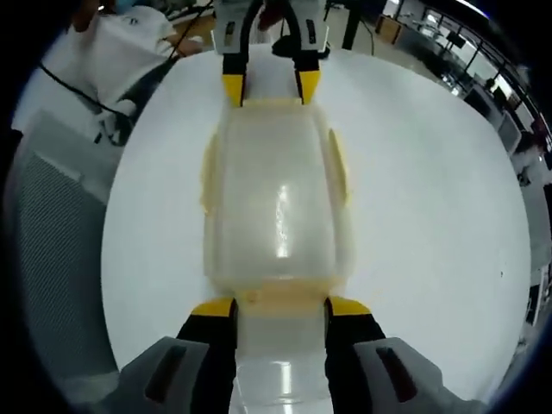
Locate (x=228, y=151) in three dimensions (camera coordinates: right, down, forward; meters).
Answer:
(-0.046, -0.055, 0.158)

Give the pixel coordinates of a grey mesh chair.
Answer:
(43, 224)

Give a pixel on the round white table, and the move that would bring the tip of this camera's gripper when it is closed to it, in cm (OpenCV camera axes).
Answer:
(431,216), offset (15.0, -5.1, 1.5)

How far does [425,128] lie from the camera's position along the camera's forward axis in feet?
0.607

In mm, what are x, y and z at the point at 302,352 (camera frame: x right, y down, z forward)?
(18, 107, 108)

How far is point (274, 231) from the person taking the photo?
13.6 centimetres

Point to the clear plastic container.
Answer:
(276,198)

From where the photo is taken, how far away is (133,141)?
17.0 cm

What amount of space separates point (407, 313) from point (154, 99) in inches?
16.33

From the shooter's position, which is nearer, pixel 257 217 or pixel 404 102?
pixel 257 217

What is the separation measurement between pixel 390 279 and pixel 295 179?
0.118 meters

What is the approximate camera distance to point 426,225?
13.9cm

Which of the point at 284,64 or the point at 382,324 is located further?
the point at 284,64

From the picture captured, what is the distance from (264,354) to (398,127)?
28.2 centimetres

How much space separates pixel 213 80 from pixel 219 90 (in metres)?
0.037

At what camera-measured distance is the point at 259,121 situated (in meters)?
0.171

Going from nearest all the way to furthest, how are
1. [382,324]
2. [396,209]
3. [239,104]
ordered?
[382,324], [396,209], [239,104]

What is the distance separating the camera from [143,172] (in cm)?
15.3

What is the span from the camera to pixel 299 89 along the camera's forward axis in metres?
0.157

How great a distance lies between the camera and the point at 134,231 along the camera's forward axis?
0.440 feet
